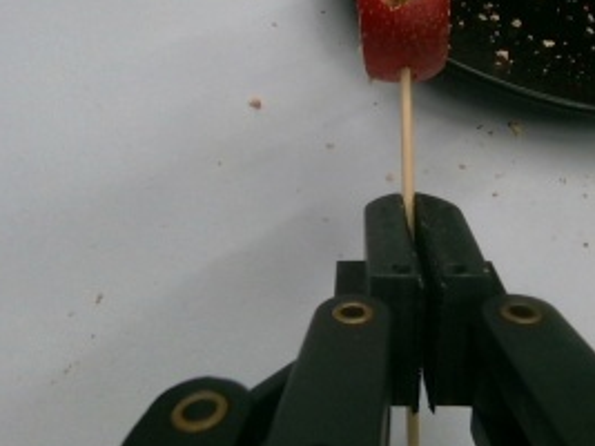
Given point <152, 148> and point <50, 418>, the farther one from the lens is point <152, 148>.
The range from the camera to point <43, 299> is 14 cm.
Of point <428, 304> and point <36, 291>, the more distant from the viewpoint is point <36, 291>.
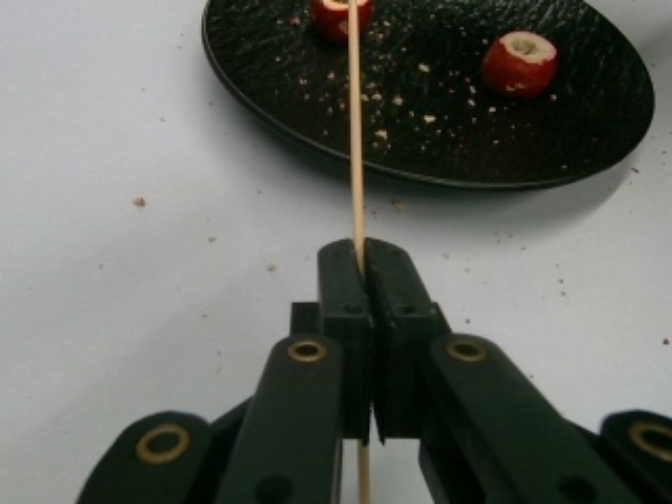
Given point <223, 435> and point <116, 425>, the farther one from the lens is point <116, 425>.
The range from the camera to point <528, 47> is 21 cm.
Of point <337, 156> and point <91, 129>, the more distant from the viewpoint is point <91, 129>.
